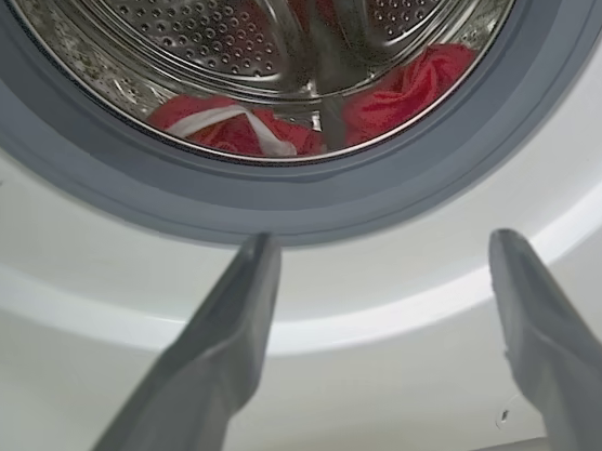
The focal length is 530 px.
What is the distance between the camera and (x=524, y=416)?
1.540 ft

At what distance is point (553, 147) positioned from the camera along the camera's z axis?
307mm

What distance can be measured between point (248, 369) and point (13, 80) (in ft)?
0.85

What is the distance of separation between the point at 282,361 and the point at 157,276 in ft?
0.34

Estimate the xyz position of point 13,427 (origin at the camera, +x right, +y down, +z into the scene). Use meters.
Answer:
(-0.204, 0.145, 0.419)

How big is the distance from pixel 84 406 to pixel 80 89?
220 millimetres

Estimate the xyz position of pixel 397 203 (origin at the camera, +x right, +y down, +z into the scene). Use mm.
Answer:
(60, -13, 329)

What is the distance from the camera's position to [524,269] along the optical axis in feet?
0.29

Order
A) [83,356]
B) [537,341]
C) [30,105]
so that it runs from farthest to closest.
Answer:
[83,356]
[30,105]
[537,341]

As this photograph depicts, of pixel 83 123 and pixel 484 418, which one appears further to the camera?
pixel 484 418

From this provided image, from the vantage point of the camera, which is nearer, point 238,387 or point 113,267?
point 238,387

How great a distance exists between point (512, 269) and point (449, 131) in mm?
258

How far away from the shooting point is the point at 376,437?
1.539 feet

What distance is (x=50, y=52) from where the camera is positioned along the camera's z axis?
0.35 metres

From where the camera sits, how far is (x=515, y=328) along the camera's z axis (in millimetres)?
83

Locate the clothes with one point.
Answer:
(402, 84)

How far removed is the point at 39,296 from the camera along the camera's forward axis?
35.5 centimetres

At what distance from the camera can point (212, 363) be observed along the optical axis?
0.275 ft

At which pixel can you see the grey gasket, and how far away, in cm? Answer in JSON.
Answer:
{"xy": [575, 36], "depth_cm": 26.2}
